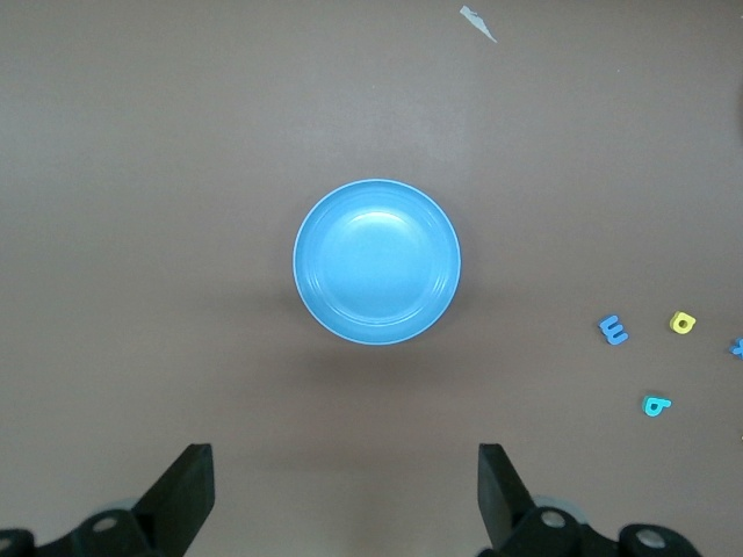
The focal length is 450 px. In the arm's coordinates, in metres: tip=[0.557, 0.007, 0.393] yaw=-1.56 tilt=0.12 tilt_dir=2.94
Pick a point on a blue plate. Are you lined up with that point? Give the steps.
Blue plate: at (376, 262)
Spot straight below the gripper: (375, 268)
Offset right in the picture ≈ 0.002 m
Offset up in the picture ≈ 0.006 m
Picture right, in the arm's axes = (cos(yaw), sin(yaw)) = (cos(-1.56), sin(-1.56)) = (0.011, -1.000)
Picture up, in the arm's axes = (-sin(yaw), cos(yaw)) = (1.000, 0.011)
Move = offset right × picture right + offset up × picture up = 0.002 × (0.011, -1.000) + 0.006 × (1.000, 0.011) = (0.006, -0.002) m
Goal = tip + move = (0.557, 0.007) + (0.006, -0.002) = (0.563, 0.005) m
Distance to move = √(0.006² + (-0.002)²) = 0.006 m
Lined up (within 0.02 m)? 0.006 < 0.02, so yes
